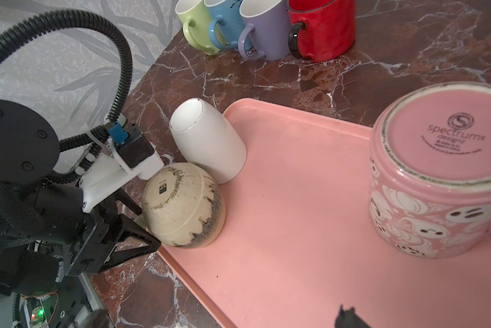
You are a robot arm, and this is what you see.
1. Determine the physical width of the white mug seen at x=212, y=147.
73 mm
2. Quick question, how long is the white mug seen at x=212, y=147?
118 mm
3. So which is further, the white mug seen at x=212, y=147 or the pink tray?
the white mug
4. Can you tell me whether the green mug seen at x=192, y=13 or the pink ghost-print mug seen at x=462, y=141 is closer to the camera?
the pink ghost-print mug
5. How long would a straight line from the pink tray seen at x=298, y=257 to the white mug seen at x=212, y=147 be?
161 mm
